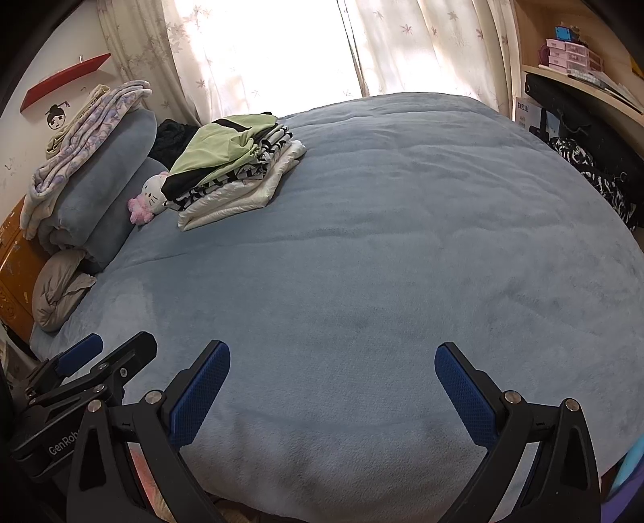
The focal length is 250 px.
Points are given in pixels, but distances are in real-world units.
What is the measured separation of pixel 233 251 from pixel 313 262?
0.129 m

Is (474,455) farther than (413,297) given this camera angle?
No

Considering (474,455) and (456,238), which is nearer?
(474,455)

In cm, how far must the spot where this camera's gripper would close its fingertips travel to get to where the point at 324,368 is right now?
9.6

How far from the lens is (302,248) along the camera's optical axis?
316mm

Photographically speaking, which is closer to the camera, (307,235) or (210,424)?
(210,424)

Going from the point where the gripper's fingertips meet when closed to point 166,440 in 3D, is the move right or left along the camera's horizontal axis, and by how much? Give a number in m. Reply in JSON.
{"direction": "left", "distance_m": 0.046}

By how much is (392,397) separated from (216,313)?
216mm

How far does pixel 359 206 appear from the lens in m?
0.348

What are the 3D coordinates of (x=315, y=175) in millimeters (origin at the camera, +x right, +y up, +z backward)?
(-25, 185, -435)

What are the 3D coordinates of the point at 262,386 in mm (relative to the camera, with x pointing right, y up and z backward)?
(-62, -103, -210)

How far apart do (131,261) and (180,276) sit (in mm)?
221

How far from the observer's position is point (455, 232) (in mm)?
276

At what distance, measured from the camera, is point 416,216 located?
30.8cm

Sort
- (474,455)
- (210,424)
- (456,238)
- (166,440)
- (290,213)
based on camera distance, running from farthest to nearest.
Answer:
(290,213), (456,238), (210,424), (474,455), (166,440)

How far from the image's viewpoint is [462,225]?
0.278 meters

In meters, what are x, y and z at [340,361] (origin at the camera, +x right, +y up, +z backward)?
(0.010, -0.077, -0.215)

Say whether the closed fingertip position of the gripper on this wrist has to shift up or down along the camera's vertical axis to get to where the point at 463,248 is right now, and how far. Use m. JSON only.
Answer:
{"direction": "up", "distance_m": 0.068}

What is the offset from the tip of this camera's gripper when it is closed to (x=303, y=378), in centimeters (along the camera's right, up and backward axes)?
(-2.4, -5.6, -8.1)

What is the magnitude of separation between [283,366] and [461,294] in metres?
0.190

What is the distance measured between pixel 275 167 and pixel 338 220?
0.225m

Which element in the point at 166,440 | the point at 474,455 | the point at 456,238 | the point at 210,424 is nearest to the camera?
the point at 166,440

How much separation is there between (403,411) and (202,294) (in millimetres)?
274

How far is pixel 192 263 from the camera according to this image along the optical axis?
0.346 meters

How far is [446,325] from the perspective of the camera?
21.4cm

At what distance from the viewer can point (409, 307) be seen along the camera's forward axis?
0.234m

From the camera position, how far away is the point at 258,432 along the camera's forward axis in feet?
0.596
